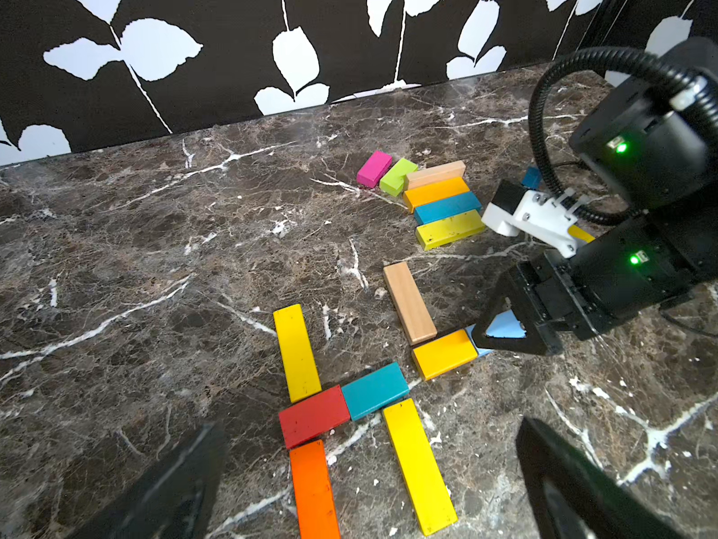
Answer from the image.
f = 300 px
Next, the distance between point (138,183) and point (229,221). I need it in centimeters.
About 16 cm
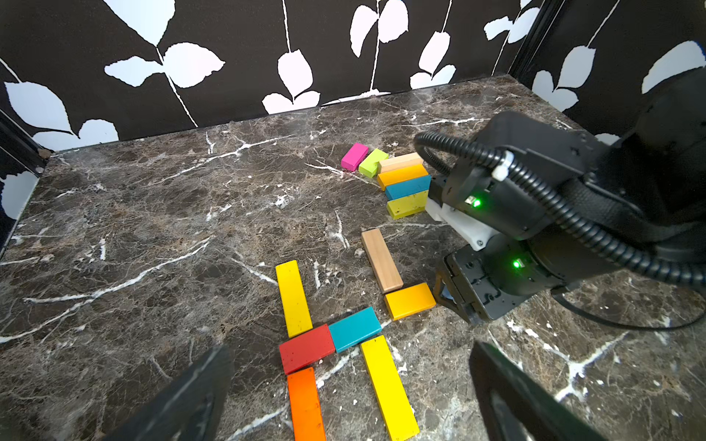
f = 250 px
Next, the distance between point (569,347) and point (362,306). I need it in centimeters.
About 26 cm
